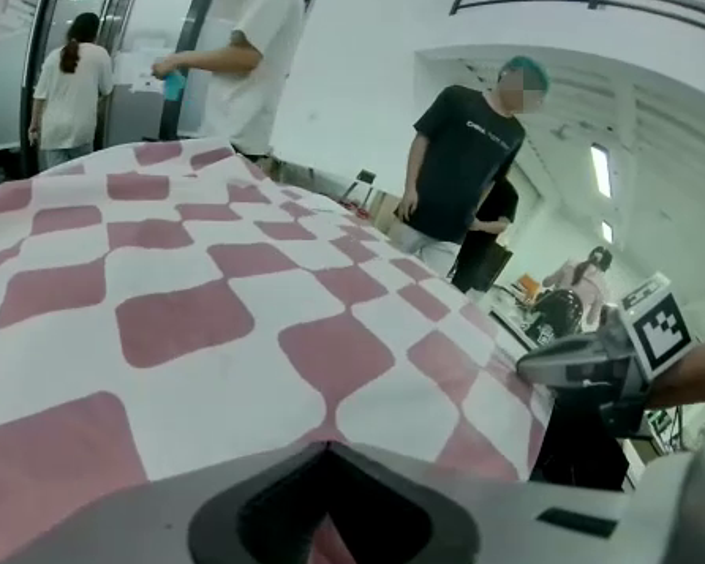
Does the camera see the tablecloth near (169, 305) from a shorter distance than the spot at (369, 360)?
yes
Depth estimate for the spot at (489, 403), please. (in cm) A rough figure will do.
19 centimeters
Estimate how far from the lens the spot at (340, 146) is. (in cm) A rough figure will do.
261 centimeters
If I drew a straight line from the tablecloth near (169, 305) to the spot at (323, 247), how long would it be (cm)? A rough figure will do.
22 centimeters
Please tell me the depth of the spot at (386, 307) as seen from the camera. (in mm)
255 millimeters
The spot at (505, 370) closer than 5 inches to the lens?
no
